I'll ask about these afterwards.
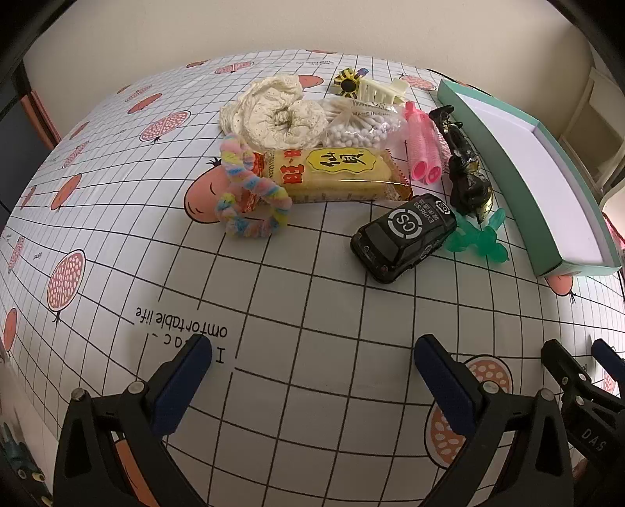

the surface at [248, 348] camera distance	0.112 m
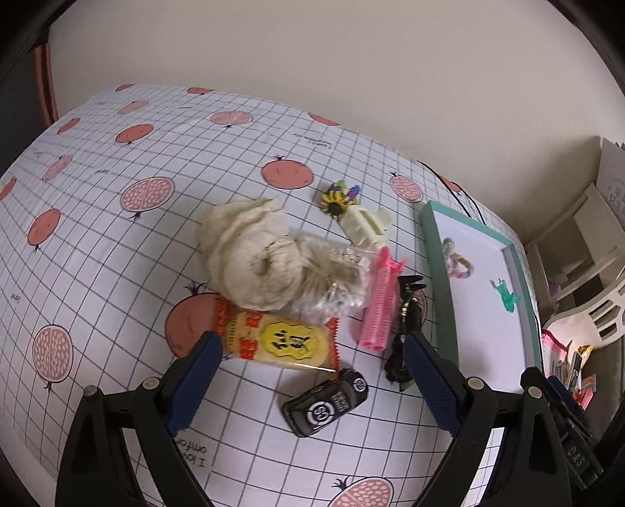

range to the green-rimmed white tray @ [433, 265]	0.271 m
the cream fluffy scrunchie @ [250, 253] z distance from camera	0.183 m
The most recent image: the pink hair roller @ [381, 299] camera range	0.206 m
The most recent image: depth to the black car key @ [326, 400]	0.154 m
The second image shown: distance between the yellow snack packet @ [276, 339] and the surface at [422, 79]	0.494 m
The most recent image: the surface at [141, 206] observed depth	0.209 m
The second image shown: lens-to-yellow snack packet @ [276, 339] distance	0.163 m
